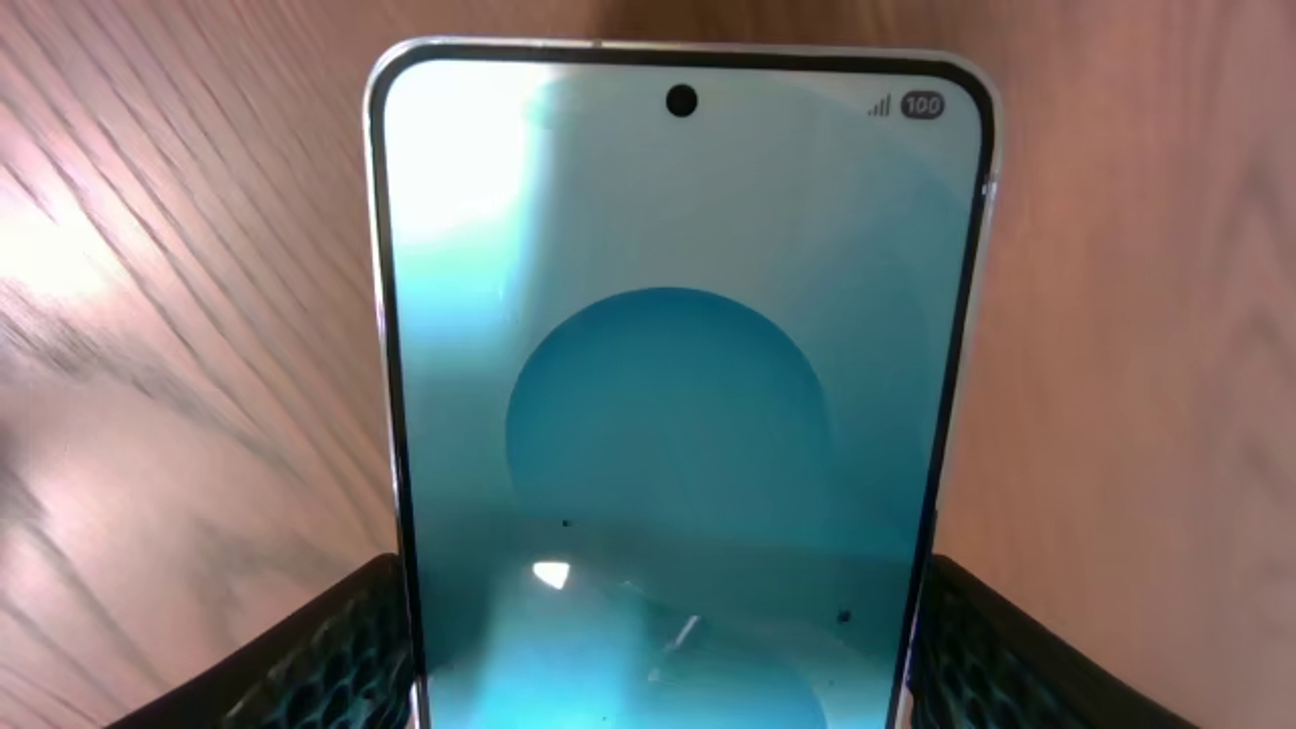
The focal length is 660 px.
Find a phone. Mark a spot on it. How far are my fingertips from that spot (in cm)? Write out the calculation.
Where the fingertips would meet: at (646, 598), depth ≈ 9.5 cm
Phone: at (681, 215), depth ≈ 7.4 cm
Forward = object depth - fingertip depth = 7.4 - 9.5 = -2.1 cm
Right of the fingertips ≈ 0.4 cm
Down from the fingertips ≈ -5.1 cm
Straight-line distance = sqrt(forward^2 + right^2 + down^2) = sqrt((-2.1)^2 + 0.4^2 + (-5.1)^2) = 5.5 cm
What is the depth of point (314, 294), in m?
0.189
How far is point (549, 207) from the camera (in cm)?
7.4
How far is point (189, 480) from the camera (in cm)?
19.3
